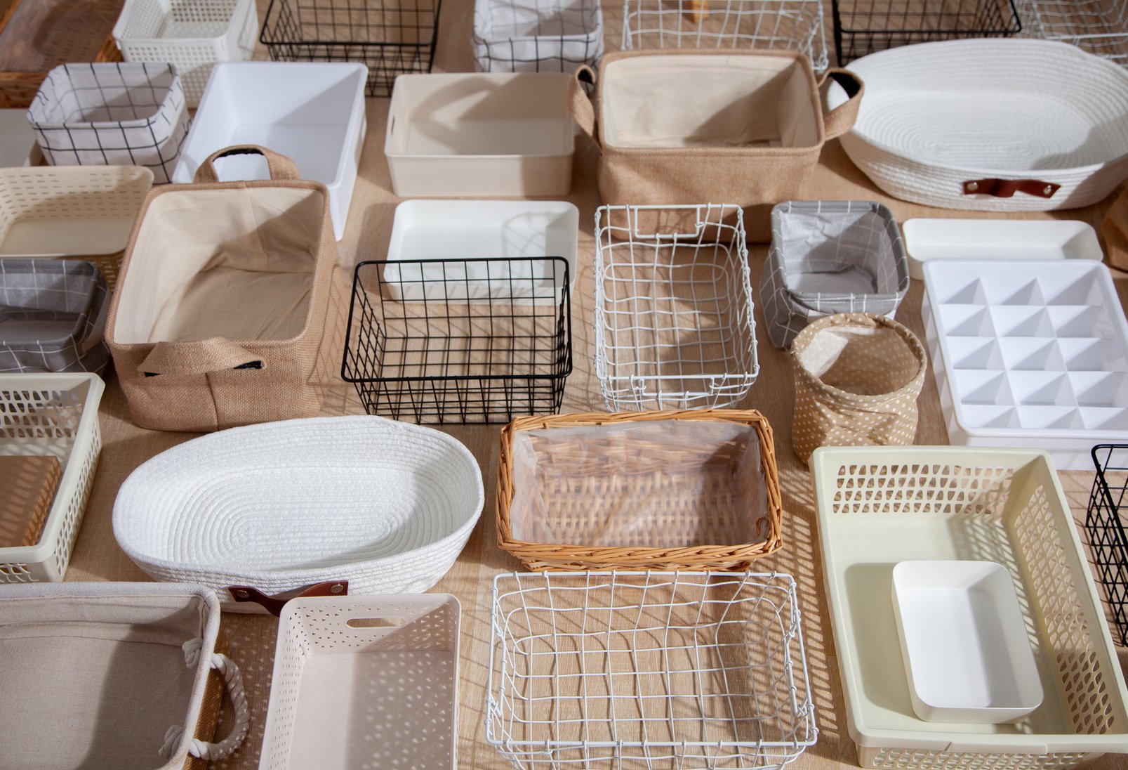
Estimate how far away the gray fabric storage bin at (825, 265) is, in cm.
179.4
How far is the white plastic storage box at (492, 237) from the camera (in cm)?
195.6
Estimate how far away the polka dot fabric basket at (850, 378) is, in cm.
156.2
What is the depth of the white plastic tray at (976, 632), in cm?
137.6
